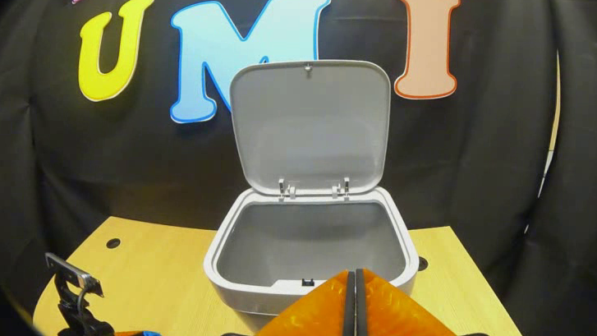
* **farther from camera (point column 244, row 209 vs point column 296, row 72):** Point column 244, row 209.
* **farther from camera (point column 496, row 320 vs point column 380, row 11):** Point column 380, row 11.
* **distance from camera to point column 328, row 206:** 362 mm.
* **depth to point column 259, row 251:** 384 mm.
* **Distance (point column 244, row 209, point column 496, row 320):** 479 mm.
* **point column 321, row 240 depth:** 392 mm.
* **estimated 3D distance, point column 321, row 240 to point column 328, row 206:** 73 mm.
